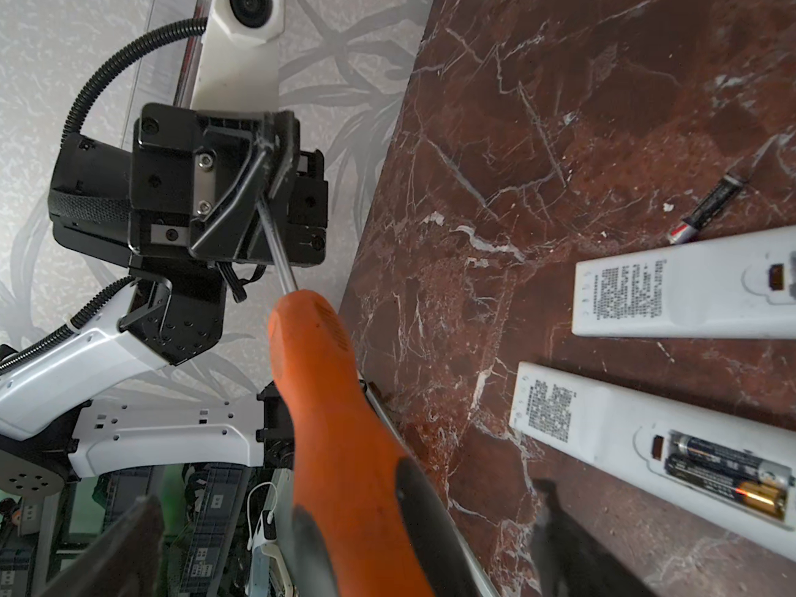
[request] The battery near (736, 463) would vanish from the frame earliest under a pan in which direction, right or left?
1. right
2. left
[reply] 2
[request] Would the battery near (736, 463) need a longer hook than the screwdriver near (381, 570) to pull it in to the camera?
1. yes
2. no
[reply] 1
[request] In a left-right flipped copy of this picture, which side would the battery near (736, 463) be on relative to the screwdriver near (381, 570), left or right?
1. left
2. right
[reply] 1
